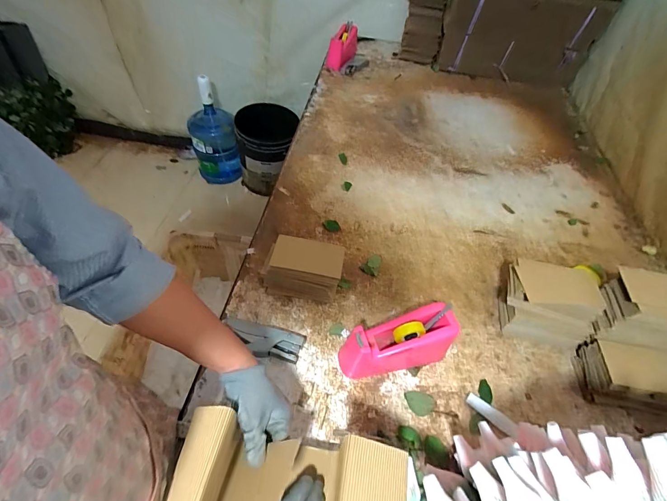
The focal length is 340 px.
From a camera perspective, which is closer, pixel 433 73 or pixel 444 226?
pixel 444 226

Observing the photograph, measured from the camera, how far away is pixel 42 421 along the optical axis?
0.228 meters

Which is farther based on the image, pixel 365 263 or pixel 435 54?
pixel 435 54

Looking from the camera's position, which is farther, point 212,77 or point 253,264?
point 212,77

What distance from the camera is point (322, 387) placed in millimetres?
597

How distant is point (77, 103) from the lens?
1870 mm

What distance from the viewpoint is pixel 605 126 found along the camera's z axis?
115.6 cm

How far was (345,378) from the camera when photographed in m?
0.611

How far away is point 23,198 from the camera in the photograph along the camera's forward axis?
0.251m

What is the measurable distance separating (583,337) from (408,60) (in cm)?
116.9

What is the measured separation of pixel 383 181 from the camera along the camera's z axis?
0.933 metres

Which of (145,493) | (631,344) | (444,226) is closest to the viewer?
(145,493)

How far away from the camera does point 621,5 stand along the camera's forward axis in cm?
121.9

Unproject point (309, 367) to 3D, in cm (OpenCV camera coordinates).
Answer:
(-4.3, 21.2, 61.6)

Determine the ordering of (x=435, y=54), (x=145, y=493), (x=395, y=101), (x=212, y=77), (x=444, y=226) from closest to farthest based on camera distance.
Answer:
1. (x=145, y=493)
2. (x=444, y=226)
3. (x=395, y=101)
4. (x=435, y=54)
5. (x=212, y=77)

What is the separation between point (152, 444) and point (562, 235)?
38.39 inches

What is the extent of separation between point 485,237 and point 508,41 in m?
1.023

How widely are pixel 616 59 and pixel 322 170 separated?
1229 mm

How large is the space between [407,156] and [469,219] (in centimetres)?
28.2

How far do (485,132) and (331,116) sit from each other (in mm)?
500

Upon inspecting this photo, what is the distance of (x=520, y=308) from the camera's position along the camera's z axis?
0.633 m

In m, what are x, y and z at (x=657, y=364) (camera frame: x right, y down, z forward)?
(0.548, 0.192, 0.574)

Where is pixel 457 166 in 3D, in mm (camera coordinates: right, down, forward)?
(369, -251, 1016)
